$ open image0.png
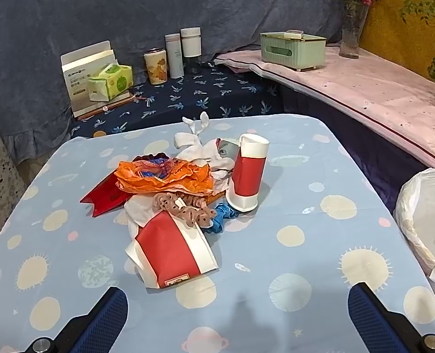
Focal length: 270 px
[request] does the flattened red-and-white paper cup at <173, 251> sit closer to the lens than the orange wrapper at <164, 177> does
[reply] Yes.
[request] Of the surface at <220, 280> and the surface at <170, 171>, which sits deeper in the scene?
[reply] The surface at <170, 171>.
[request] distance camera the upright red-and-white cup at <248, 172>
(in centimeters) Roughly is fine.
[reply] Approx. 33 cm.
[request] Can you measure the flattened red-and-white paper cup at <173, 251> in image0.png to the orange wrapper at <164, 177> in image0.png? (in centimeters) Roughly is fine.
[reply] Approx. 10 cm.
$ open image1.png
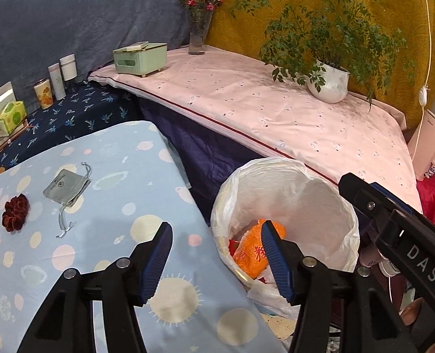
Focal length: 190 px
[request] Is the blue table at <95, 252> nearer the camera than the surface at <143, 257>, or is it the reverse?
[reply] The surface at <143, 257>.
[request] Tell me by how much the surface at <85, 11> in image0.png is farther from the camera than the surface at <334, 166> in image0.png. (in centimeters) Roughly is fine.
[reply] Approx. 35 cm.
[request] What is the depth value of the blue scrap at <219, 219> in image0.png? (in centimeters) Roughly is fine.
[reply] Approx. 34 cm.
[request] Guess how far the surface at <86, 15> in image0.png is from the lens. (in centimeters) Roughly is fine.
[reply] Approx. 79 cm.
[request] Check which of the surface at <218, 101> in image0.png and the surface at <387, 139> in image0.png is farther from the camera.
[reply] The surface at <218, 101> in image0.png.
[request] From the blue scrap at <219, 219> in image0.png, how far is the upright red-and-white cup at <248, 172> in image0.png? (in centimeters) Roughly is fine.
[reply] Approx. 7 cm.
